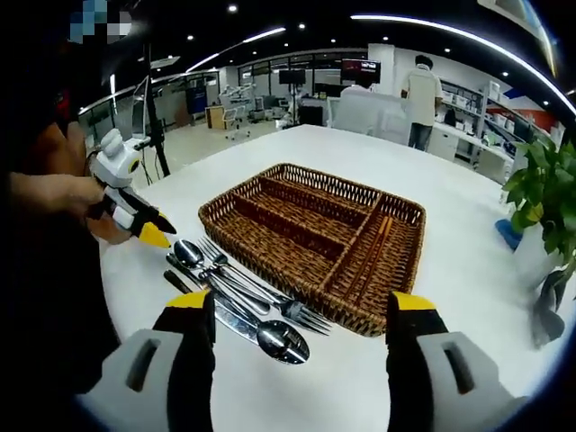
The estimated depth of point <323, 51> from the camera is 363.3 cm.
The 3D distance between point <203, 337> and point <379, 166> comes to 63.7 cm.
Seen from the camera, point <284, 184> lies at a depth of 38.2 cm.
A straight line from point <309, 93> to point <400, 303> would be 501.2 cm long.
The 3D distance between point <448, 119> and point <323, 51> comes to 346.3 cm.
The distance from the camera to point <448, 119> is 248.1 cm.
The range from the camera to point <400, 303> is 8.4 cm.
